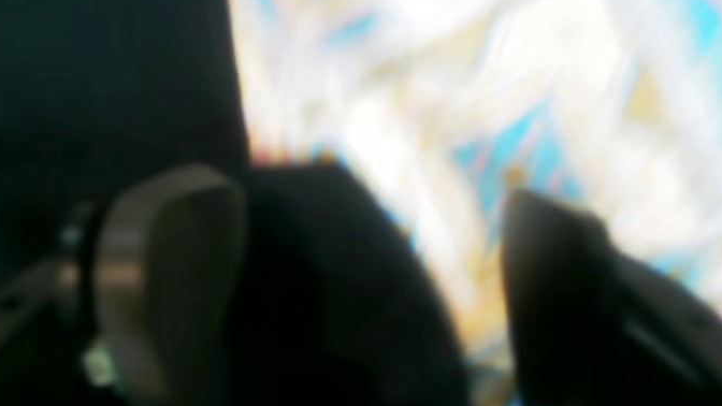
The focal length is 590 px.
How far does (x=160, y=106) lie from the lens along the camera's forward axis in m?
0.135

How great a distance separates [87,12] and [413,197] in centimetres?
8.7

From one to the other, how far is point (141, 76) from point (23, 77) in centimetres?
2.9

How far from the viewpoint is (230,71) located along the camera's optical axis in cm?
13.9

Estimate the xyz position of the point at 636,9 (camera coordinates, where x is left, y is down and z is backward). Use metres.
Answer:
(-0.063, -0.044, -0.140)

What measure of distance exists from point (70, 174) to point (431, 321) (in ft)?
0.296

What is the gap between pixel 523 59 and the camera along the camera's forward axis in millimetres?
143

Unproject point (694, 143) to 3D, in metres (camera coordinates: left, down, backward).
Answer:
(-0.076, -0.013, -0.138)

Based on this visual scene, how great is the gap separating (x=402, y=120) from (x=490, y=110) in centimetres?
2.1

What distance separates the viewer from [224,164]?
13.3cm

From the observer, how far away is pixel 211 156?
133mm

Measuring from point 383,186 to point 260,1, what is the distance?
5.5cm

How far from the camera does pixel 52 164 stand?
0.137 meters

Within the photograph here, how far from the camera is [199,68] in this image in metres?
0.134

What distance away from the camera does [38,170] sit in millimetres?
137

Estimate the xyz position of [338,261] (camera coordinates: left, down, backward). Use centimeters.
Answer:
(0.5, 1.3, -12.9)

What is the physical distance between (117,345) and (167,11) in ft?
0.275

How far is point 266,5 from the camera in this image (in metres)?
0.150
